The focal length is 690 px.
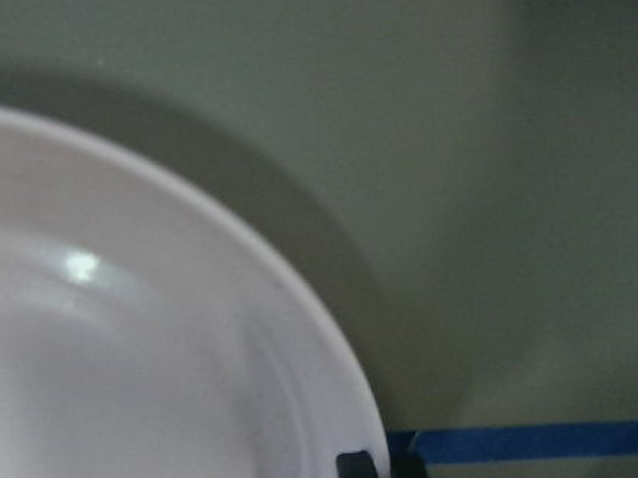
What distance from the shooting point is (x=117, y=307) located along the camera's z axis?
0.183 m

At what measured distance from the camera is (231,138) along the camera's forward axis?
0.560ft

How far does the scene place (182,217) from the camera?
0.551 feet

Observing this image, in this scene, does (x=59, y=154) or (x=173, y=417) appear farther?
(x=173, y=417)

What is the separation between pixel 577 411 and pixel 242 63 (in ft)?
0.420

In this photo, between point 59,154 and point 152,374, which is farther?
point 152,374

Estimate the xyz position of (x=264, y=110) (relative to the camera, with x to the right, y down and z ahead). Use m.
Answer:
(-0.013, -0.032, 0.169)

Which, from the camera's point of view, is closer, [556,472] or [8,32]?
[8,32]

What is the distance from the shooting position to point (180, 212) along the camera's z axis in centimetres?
16.7

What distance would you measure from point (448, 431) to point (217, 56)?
4.60 inches

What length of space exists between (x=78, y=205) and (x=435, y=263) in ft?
0.298

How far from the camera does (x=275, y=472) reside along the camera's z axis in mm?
188

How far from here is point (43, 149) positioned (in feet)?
0.527

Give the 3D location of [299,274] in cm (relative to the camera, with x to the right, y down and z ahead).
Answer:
(-0.5, 0.9, 18.0)

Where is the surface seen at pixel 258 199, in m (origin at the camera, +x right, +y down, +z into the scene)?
(-0.015, -0.010, 0.175)

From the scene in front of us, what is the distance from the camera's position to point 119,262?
0.178 metres

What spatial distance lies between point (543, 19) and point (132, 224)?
4.37 inches

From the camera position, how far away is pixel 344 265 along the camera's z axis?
17.8cm

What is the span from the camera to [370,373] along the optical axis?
18.6cm

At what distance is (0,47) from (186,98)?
4.5 centimetres
